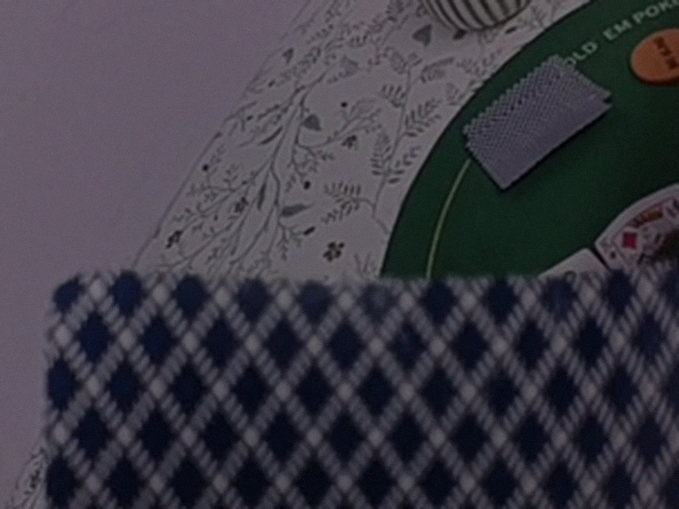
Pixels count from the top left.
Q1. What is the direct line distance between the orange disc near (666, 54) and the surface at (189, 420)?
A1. Approximately 46.7 cm

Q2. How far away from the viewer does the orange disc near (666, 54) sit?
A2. Approximately 44.2 cm

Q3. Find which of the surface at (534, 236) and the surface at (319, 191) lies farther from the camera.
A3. The surface at (319, 191)

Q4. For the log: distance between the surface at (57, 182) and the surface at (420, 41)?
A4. Approximately 32.3 cm

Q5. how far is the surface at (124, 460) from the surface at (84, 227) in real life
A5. Approximately 62.2 cm

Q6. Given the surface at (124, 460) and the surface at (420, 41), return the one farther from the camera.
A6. The surface at (420, 41)

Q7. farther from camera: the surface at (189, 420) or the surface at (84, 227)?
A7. The surface at (84, 227)

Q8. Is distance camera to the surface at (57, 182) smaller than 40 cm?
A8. Nope

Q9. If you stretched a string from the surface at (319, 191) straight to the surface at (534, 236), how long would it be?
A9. Approximately 19.6 cm

